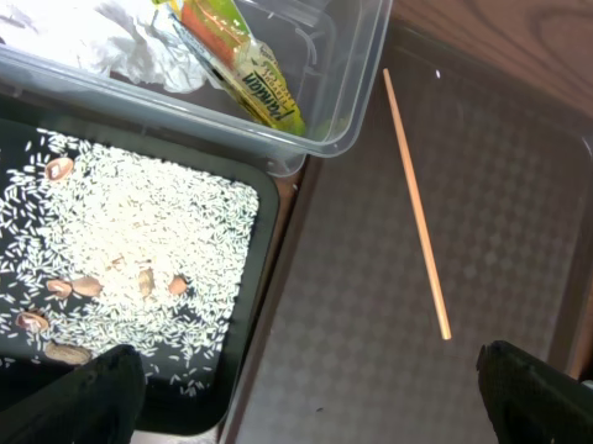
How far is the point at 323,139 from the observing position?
230mm

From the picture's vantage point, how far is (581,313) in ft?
1.248

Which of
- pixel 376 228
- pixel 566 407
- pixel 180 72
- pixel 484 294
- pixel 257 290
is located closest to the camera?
pixel 566 407

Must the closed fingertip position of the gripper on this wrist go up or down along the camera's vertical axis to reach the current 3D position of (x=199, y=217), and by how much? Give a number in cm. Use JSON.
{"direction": "up", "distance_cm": 3.7}

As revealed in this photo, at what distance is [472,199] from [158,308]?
11.13 inches

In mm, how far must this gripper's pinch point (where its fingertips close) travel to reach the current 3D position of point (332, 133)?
158

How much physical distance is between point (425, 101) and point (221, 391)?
0.293 meters

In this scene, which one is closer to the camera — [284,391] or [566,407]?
[566,407]

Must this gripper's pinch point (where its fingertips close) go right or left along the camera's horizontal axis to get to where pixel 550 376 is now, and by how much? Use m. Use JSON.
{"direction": "right", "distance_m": 0.044}

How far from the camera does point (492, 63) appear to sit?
37.1 cm

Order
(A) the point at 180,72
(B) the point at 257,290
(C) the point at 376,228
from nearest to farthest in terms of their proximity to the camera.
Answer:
(A) the point at 180,72
(B) the point at 257,290
(C) the point at 376,228

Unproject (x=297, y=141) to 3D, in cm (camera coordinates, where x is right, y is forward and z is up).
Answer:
(0.0, 21.9, 4.4)

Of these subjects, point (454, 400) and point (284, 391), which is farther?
point (454, 400)

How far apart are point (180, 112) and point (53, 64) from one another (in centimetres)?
6.8

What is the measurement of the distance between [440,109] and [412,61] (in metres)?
0.049

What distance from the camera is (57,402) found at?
0.070 metres

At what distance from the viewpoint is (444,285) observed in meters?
0.354

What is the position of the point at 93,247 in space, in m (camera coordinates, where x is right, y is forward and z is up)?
(-0.144, 0.287, -0.018)

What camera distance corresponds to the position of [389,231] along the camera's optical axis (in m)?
0.342

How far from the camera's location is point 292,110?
0.307 meters

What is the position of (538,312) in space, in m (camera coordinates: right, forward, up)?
(0.233, 0.377, -0.088)

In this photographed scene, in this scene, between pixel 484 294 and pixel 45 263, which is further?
pixel 484 294

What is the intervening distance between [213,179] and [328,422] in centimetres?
21.7

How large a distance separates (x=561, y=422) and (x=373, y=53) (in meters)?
0.210

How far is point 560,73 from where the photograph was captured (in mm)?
390

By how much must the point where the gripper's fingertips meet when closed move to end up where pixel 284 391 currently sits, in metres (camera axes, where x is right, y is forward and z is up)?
(-0.011, 0.223, -0.101)

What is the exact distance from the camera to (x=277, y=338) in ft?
1.043
